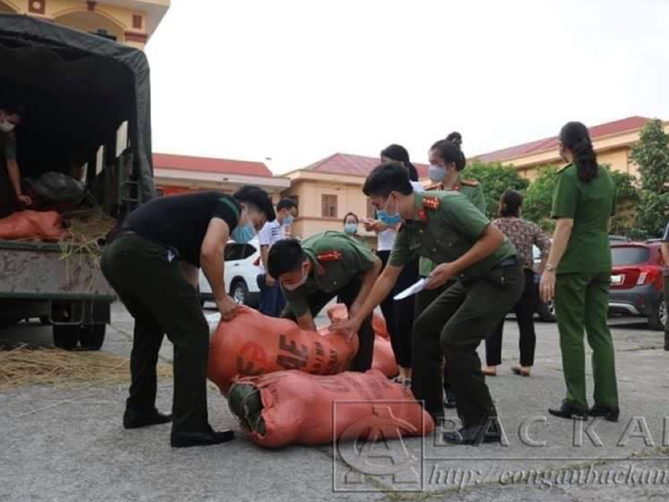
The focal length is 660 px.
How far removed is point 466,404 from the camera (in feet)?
10.3

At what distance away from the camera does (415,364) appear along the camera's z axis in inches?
137

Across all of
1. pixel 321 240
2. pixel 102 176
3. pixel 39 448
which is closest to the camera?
pixel 39 448

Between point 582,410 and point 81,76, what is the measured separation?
5201 millimetres

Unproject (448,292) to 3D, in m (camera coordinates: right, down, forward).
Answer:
(0.60, 0.22, 3.47)

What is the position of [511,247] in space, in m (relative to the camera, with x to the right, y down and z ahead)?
(0.88, -0.02, 3.30)

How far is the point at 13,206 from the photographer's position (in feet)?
20.8

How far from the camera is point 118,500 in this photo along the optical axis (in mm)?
2309

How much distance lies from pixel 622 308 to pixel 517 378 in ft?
17.1

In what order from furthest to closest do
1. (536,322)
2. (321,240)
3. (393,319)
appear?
(536,322)
(393,319)
(321,240)

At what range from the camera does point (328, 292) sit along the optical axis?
12.4 feet

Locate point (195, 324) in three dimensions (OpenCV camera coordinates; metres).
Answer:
(-0.65, 0.35, 3.10)

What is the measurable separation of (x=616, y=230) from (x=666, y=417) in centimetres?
2710

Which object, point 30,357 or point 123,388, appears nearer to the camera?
point 123,388

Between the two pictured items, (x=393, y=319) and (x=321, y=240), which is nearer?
(x=321, y=240)

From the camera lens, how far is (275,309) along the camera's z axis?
6.96 meters

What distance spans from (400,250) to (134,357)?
1501 millimetres

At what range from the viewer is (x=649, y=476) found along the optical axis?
2.66 meters

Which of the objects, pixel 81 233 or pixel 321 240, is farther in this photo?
pixel 81 233

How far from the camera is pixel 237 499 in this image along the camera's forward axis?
234 centimetres

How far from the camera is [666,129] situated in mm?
32078

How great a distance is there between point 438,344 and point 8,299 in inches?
144

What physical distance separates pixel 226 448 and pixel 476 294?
1380 millimetres
